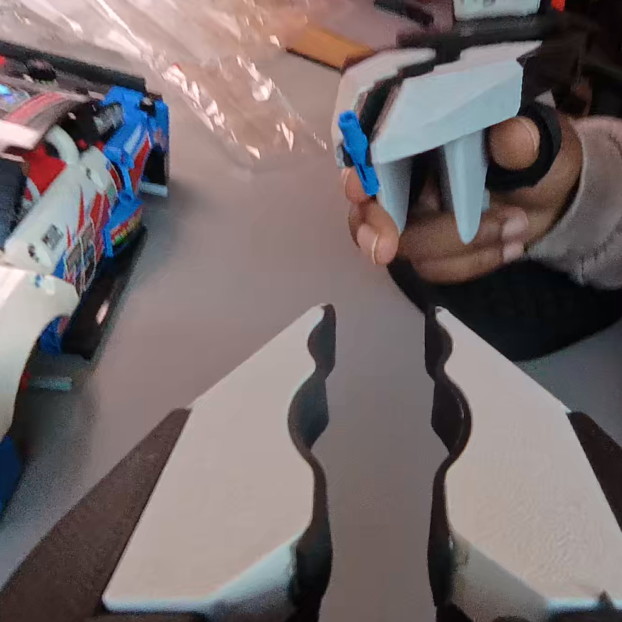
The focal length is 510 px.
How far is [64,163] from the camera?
25.9cm

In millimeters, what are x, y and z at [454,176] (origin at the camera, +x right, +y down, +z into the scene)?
(50, -44, 169)

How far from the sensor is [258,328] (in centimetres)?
27.2

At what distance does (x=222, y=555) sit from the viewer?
0.224 ft

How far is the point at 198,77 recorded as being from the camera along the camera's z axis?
0.434 meters

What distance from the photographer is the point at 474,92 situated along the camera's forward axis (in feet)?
0.486

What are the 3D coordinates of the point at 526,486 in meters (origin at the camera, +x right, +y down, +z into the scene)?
(0.034, 0.028, 0.073)

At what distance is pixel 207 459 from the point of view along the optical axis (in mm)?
85

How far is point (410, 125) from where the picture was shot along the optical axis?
5.42 inches

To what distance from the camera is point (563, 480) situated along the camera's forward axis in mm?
73

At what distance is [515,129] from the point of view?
0.185 m
